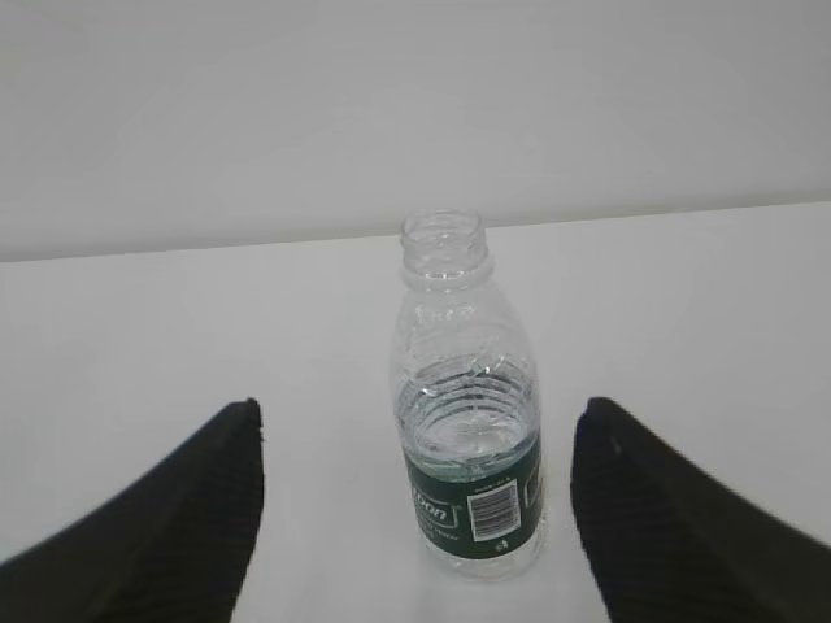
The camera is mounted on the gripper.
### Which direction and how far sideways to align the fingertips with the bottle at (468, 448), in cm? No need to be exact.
right: 2 centimeters

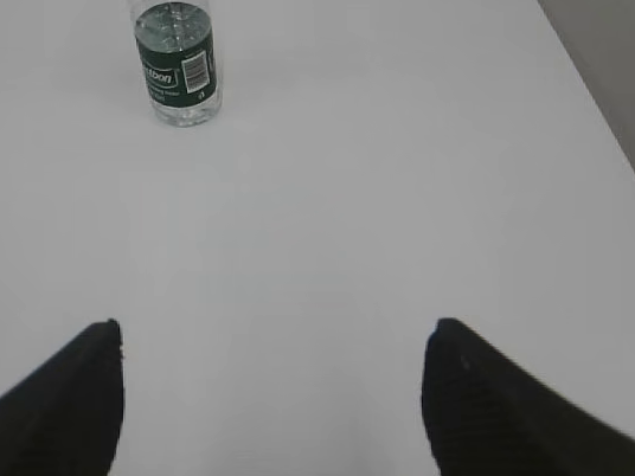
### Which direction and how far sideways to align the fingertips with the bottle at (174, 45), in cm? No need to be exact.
left: 6 centimeters

